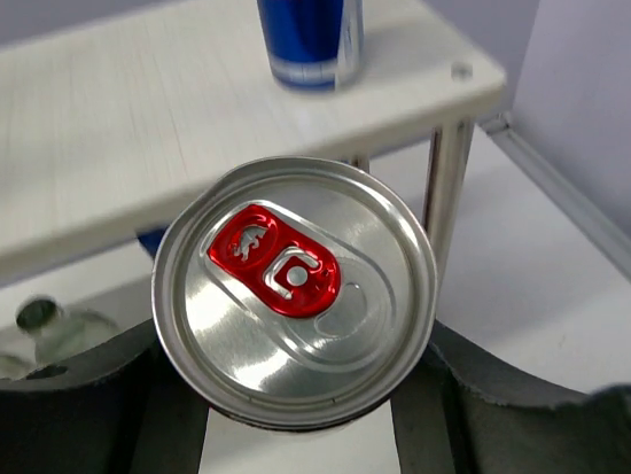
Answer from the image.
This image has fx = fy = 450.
Query: The can located at 294,307 or the point at 412,54, which one's closer? Format: JSON
Result: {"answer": "can located at 294,307"}
Query: The point at 106,270 or the point at 103,0, which one's closer? Format: JSON
Result: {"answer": "point at 103,0"}
Query: The point at 320,449 or the point at 155,459, which one's closer? Format: JSON
Result: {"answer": "point at 155,459"}
Query: The point at 368,367 or the point at 381,463, which one's closer? Format: JSON
Result: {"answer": "point at 368,367"}
Query: Distance, the can located at 294,307 to the point at 103,0 in mm? Format: JSON
Result: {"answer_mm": 461}
Query: how far is it the point at 155,459 to the point at 412,54
[mm] Format: JSON
Result: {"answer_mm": 241}
